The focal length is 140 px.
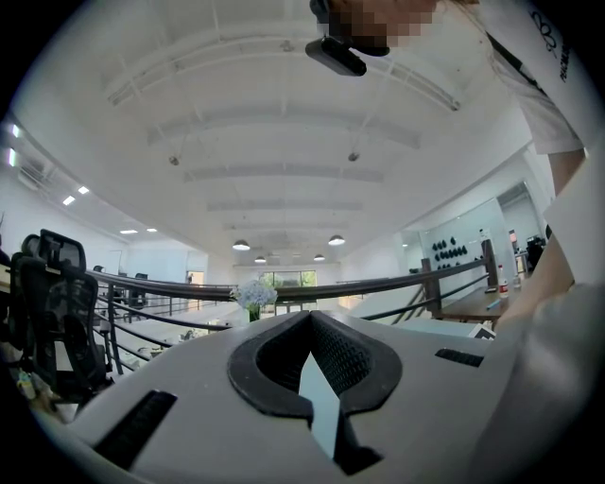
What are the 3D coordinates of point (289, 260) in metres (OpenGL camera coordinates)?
(-0.763, -0.978, -6.729)

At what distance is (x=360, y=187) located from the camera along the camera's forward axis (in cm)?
383.2

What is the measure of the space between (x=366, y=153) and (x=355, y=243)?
3.609 metres

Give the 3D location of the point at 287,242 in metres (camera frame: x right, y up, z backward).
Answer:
(-0.856, -0.119, -6.777)

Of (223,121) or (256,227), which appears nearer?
(223,121)

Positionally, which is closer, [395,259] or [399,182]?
[399,182]

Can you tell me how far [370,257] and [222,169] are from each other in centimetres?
521.3

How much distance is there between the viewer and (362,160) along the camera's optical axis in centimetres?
293.7

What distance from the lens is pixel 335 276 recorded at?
6.884 meters

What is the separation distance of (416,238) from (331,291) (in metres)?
5.039

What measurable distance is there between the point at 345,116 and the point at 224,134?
7.165 ft

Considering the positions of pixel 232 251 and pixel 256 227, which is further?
pixel 232 251

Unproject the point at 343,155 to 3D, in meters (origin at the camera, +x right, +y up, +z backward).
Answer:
(0.830, 1.858, -2.813)

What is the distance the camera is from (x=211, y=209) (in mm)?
4106

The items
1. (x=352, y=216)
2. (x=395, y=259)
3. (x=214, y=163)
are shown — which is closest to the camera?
(x=214, y=163)

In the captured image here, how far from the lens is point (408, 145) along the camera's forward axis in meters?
2.219

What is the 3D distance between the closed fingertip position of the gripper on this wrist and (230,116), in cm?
295.1

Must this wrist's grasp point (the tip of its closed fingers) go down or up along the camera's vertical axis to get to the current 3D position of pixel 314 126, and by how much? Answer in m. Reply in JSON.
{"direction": "up", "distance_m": 1.982}

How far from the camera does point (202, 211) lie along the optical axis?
4174 millimetres

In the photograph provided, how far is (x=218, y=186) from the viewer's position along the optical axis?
3.366 metres

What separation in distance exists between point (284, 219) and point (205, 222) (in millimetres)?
2905

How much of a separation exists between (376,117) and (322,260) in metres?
5.988

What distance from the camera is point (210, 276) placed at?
484.0 centimetres

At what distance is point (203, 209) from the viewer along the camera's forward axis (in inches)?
162.68

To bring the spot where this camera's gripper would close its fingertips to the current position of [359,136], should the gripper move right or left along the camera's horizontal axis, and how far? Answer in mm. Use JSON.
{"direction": "right", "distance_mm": 975}

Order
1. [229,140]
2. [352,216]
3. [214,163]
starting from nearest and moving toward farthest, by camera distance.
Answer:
[229,140]
[214,163]
[352,216]

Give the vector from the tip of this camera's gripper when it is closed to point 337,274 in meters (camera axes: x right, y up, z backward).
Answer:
(1.603, -1.684, -6.823)
